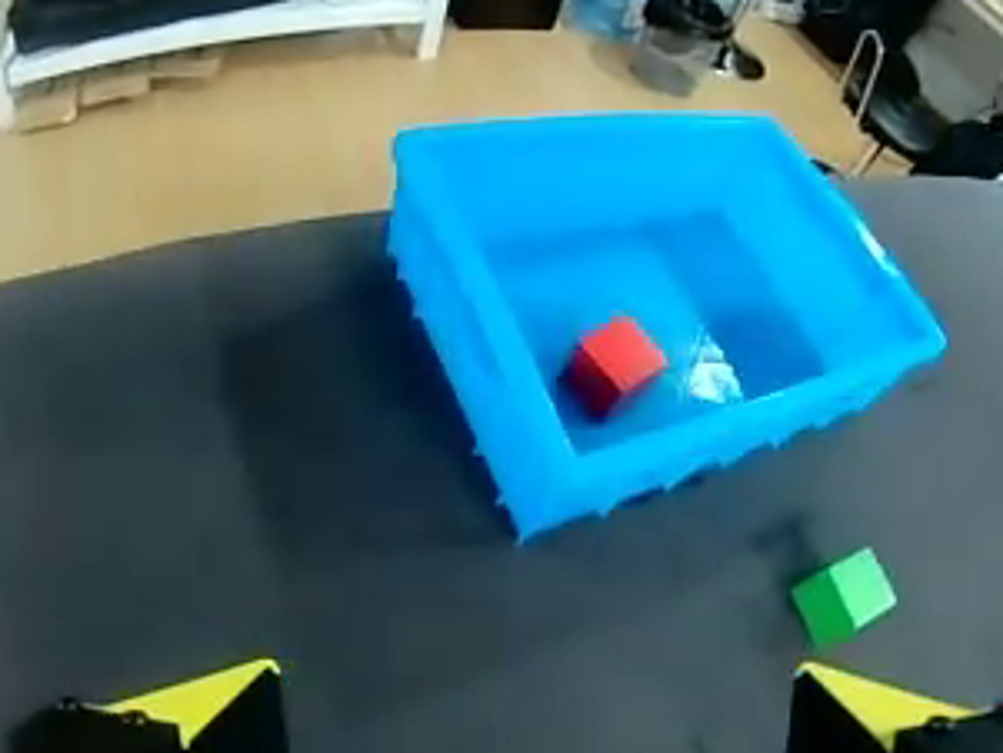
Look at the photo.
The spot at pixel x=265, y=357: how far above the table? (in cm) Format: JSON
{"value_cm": 0.0}
